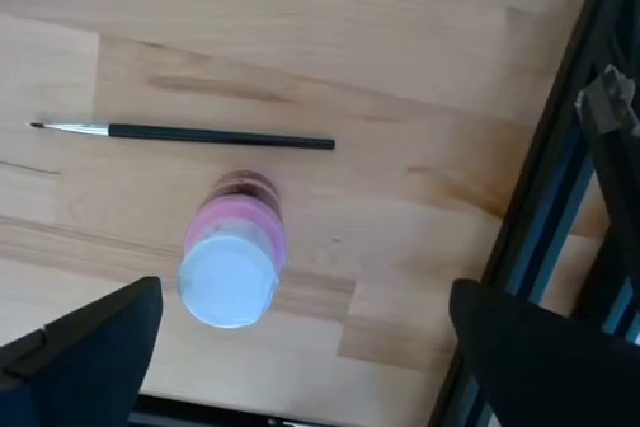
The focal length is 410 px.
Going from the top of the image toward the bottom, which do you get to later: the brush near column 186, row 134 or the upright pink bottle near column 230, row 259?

the upright pink bottle

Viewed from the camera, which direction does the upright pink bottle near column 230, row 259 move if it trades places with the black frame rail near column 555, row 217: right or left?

right

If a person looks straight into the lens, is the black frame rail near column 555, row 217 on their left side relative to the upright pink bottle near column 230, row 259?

yes

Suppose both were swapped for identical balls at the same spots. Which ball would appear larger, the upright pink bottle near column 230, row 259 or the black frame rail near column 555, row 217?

the upright pink bottle

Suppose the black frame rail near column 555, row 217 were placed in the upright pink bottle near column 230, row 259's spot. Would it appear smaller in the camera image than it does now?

no

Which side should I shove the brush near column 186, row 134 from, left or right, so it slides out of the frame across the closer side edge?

right

